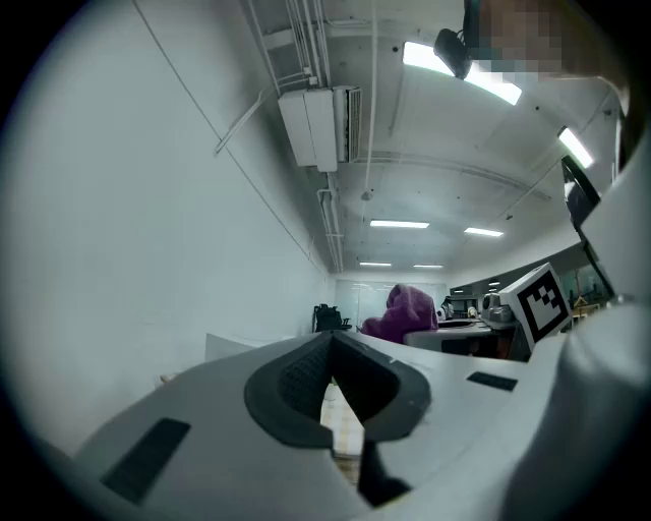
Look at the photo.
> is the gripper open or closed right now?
it's hard to tell from this view whether it's open or closed.
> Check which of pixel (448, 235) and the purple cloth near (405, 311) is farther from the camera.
pixel (448, 235)
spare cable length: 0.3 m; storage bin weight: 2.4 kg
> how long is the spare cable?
0.3 m
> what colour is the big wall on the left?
the wall on the left is white.
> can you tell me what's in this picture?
it's a fisheye view of a white-walled room with ceiling lights, an air conditioning unit up high, something purple draped in the background, and a dark gripper-like part in front.
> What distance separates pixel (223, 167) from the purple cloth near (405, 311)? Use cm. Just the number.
127.6
